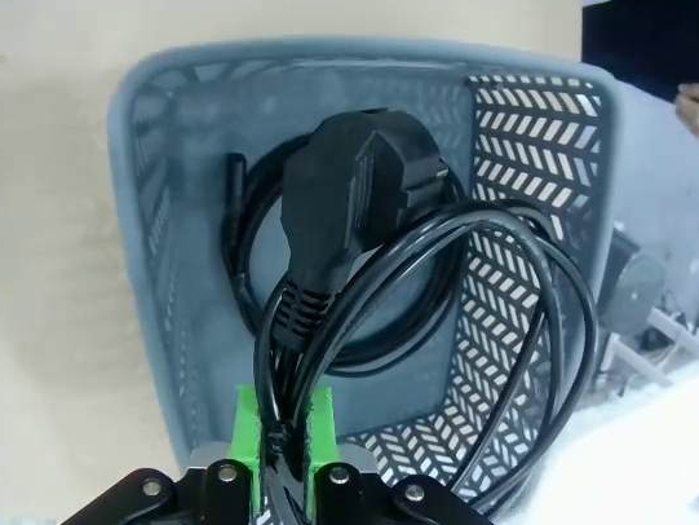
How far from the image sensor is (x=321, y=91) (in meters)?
0.267

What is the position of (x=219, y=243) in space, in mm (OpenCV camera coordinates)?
(-80, -12, 280)

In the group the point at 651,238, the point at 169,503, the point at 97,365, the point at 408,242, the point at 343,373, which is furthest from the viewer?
the point at 651,238

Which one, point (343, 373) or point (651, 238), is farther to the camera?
point (651, 238)

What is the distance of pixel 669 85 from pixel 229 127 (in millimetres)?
647

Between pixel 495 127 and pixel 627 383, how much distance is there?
2221mm

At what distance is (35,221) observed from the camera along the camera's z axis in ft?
0.781

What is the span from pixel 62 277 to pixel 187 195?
97 mm

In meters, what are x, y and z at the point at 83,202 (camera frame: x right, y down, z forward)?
(-0.156, -0.038, 0.246)

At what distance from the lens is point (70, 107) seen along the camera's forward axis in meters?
0.224

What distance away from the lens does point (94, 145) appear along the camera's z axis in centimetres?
23.7

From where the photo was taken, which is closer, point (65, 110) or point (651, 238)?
point (65, 110)

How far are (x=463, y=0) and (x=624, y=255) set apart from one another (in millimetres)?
1126

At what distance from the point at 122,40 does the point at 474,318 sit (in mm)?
300

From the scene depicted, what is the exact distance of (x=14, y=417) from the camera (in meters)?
0.273

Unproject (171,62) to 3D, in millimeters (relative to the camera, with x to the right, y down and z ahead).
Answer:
(-54, -63, 129)

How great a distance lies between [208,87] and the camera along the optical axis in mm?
245

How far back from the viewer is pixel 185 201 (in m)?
0.264

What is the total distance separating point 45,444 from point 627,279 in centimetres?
135.2

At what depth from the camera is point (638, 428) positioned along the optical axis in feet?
1.922

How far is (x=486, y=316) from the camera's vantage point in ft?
1.074

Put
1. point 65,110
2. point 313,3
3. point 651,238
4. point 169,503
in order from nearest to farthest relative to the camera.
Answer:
1. point 169,503
2. point 65,110
3. point 313,3
4. point 651,238

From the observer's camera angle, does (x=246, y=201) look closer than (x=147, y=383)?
Yes
